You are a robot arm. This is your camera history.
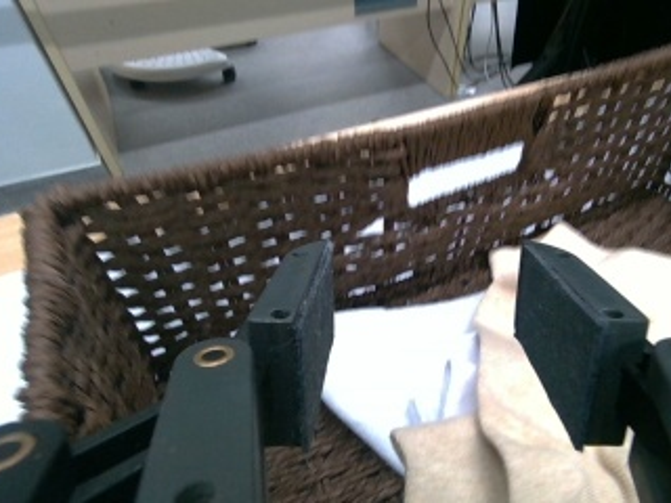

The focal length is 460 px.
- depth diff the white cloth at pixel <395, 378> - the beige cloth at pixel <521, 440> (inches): 2.0
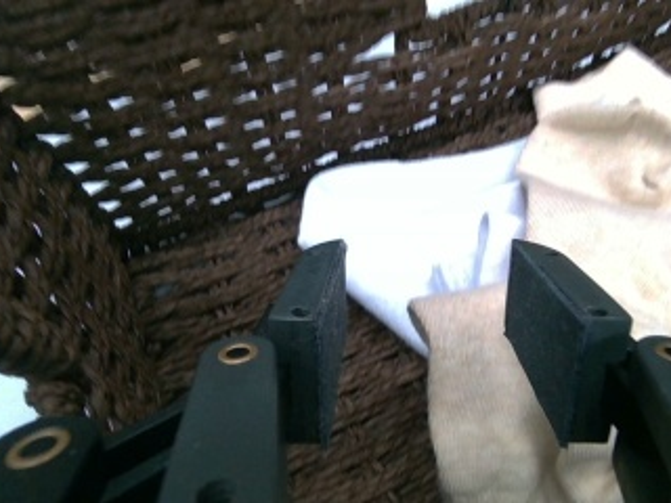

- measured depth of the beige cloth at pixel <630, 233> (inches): 5.3
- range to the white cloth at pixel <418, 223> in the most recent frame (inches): 6.8
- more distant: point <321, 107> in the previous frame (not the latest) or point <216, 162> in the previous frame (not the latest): point <321, 107> in the previous frame (not the latest)
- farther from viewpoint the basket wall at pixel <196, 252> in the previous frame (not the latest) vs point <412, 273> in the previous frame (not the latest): point <412, 273> in the previous frame (not the latest)
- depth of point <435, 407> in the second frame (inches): 4.2
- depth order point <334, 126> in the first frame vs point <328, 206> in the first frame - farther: point <334, 126> in the first frame
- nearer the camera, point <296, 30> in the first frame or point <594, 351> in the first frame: point <594, 351> in the first frame
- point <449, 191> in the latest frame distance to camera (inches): 7.3
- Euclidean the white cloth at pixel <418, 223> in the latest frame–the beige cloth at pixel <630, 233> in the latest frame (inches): 2.8
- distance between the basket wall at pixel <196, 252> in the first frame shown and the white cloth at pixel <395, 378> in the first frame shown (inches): 4.2
